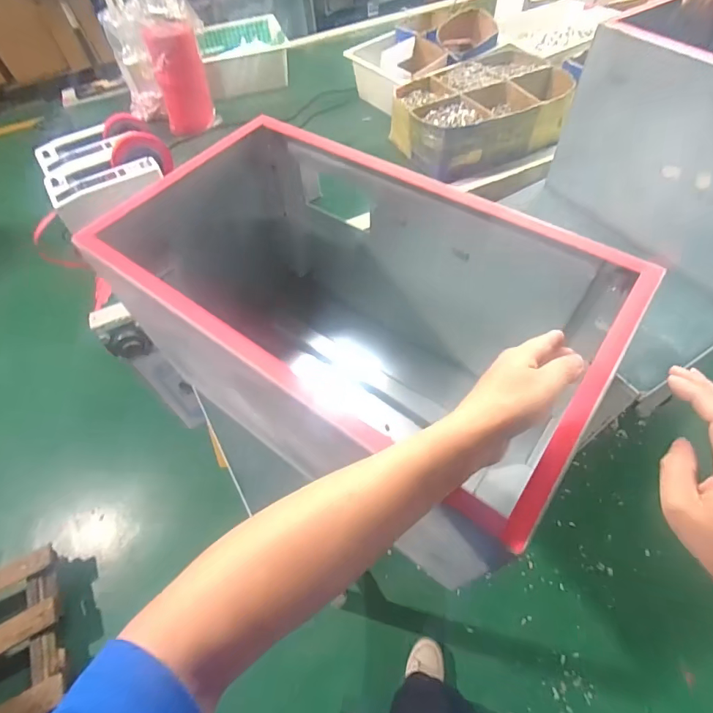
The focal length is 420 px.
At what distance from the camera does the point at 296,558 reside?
0.22 meters

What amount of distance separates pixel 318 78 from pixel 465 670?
180.7 cm

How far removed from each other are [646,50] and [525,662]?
1333 millimetres

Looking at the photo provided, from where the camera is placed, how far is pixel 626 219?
810 millimetres

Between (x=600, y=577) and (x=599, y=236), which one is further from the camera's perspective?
(x=600, y=577)

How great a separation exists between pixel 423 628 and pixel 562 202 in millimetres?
1122

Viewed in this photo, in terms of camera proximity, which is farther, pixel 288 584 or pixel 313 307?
pixel 313 307

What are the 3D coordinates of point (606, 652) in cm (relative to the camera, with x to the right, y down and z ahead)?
(64.0, 75.8, 106.3)

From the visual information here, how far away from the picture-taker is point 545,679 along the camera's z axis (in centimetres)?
104.1

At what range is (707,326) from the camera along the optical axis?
0.71 metres

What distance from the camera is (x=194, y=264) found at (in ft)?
2.09

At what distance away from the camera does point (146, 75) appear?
1074mm

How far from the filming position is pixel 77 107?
1376 mm

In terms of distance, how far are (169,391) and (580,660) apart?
1.23 m

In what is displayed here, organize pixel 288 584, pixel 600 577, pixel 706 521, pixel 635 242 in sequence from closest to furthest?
pixel 288 584 → pixel 706 521 → pixel 635 242 → pixel 600 577

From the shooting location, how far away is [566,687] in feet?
3.38

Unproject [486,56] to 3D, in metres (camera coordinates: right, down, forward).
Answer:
(0.340, -0.787, 1.087)

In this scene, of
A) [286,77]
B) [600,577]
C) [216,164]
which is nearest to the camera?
[216,164]

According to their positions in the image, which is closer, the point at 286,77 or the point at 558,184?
the point at 558,184

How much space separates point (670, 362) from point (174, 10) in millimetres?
1328

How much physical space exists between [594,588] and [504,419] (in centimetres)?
121.5

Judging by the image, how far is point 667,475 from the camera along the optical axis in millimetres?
283

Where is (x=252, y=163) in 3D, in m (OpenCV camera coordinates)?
(-0.158, -0.294, 0.634)
